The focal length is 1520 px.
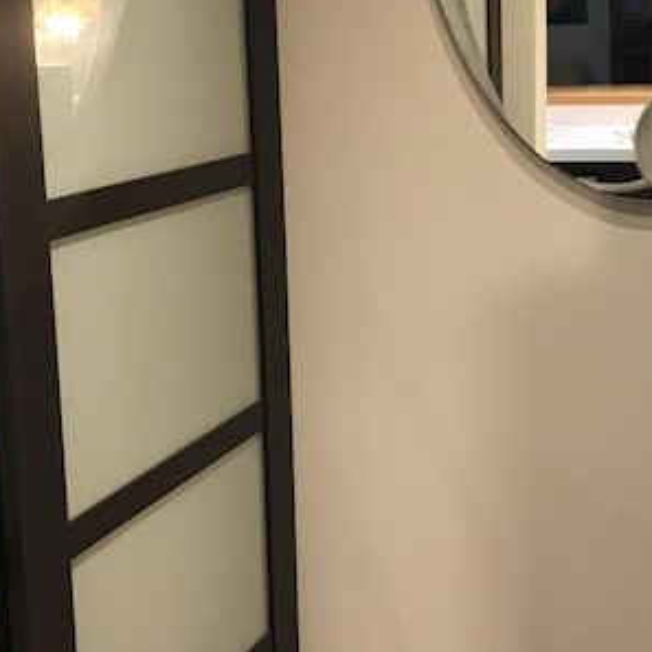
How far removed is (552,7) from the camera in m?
2.04

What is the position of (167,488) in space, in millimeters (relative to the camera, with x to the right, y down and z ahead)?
(-197, 204, 1920)

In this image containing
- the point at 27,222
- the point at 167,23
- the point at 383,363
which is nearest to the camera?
the point at 27,222

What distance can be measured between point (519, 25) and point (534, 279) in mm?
354

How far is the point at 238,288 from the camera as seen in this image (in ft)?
6.95

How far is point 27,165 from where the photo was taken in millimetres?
1561

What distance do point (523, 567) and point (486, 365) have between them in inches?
12.3

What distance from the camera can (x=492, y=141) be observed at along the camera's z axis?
6.93ft

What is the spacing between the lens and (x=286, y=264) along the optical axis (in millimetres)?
2252

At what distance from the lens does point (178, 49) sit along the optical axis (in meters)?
1.92

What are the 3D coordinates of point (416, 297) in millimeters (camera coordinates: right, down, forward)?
(131, -41, 2197)

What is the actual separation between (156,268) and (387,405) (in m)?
0.51

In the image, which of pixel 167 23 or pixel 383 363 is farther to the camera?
pixel 383 363

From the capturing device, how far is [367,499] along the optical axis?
230 cm

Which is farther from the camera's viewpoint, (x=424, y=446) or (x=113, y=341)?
(x=424, y=446)

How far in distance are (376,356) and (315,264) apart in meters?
0.16

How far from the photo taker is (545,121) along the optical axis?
2074 millimetres

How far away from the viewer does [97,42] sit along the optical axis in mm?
1737

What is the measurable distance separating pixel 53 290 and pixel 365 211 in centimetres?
66

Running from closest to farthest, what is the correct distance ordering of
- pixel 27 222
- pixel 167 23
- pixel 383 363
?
pixel 27 222, pixel 167 23, pixel 383 363

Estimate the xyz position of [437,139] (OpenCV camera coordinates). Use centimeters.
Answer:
(16, -26, 213)

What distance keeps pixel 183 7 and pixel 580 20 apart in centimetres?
53

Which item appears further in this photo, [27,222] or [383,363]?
[383,363]
